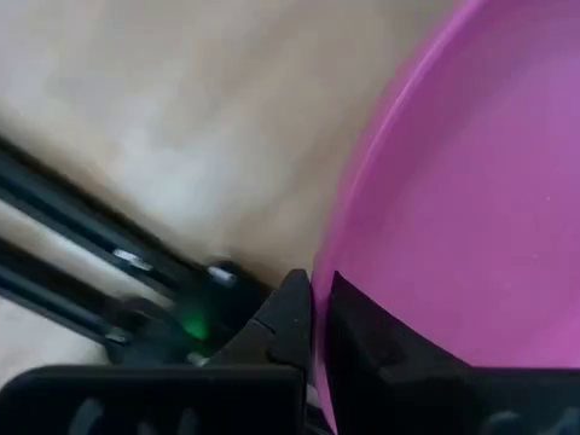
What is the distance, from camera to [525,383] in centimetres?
3.5

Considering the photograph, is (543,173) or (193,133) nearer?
(543,173)

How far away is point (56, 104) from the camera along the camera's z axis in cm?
18.8

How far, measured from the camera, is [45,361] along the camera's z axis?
0.24 meters

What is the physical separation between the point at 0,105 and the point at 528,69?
220 mm

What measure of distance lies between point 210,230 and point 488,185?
15.6cm

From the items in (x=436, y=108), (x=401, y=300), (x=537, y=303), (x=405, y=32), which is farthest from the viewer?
(x=405, y=32)

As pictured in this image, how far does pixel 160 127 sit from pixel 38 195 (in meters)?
0.07

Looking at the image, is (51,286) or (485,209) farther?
(51,286)

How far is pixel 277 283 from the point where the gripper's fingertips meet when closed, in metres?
0.16

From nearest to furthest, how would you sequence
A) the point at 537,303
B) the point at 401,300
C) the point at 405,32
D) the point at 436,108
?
the point at 436,108 → the point at 401,300 → the point at 537,303 → the point at 405,32

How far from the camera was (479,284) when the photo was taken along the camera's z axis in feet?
0.48

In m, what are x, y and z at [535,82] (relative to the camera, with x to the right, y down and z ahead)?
(0.074, -0.041, 0.119)

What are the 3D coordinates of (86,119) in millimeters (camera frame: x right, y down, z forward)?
(-102, -49, 194)

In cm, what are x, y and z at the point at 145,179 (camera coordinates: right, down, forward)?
(-7.9, -2.1, 21.3)

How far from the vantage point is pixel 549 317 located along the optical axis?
172 millimetres

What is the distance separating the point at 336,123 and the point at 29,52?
15.4cm

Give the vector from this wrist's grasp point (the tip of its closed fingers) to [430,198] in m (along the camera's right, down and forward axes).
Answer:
(0.036, -0.026, 0.013)

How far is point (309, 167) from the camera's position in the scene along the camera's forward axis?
9.06 inches

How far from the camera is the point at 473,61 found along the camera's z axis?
10.5 cm

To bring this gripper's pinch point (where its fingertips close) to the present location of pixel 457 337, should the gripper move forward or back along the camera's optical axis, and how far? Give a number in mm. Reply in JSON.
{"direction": "forward", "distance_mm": 40}

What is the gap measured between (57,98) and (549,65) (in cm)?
20.3

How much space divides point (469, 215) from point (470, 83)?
0.146ft

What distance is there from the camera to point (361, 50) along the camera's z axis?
205mm

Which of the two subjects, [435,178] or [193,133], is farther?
[193,133]

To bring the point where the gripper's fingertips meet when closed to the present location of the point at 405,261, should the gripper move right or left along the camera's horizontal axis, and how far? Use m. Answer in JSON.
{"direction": "right", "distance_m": 0.030}

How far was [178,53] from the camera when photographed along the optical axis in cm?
18.8
